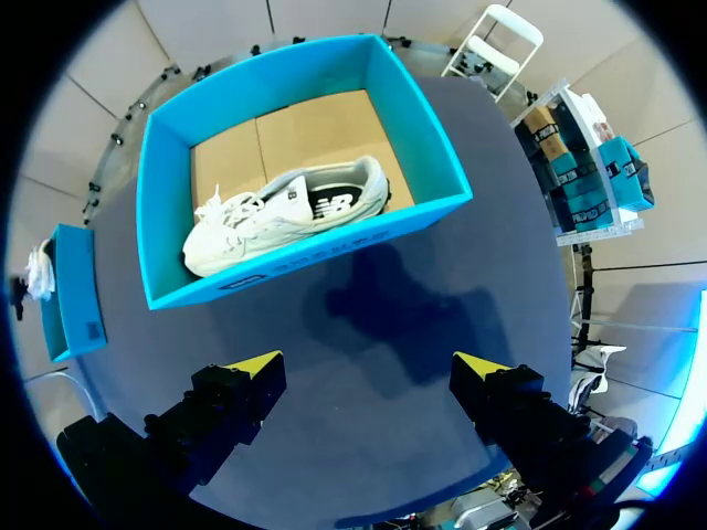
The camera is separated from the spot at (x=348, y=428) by 33 cm.
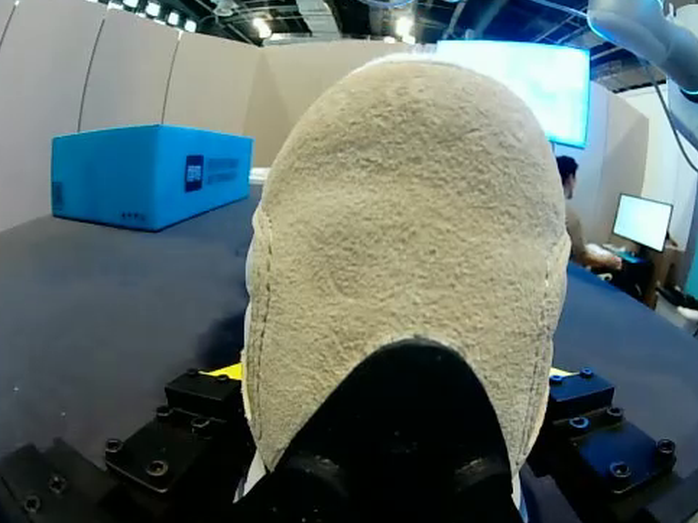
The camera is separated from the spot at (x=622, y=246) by 179 cm.
